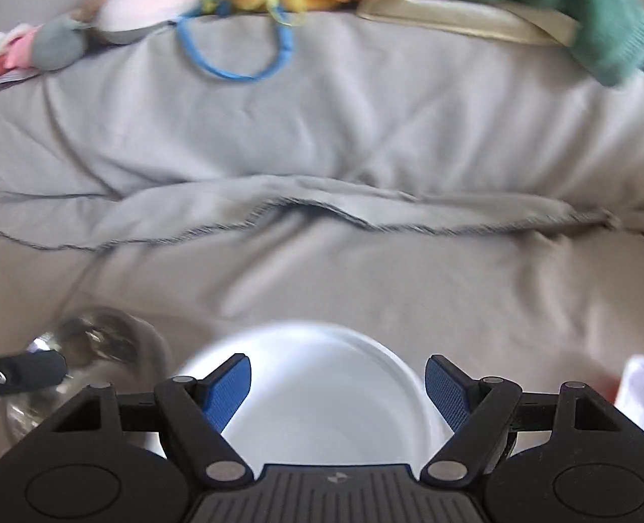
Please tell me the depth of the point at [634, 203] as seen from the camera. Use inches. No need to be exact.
19 inches
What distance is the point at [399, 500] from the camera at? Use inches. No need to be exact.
2 inches
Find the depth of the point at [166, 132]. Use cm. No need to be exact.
54 centimeters
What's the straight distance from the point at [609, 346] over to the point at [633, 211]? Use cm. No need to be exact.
33 centimeters
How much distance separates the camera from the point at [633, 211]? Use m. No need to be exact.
0.48 meters
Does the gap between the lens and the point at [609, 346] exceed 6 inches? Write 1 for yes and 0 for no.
1
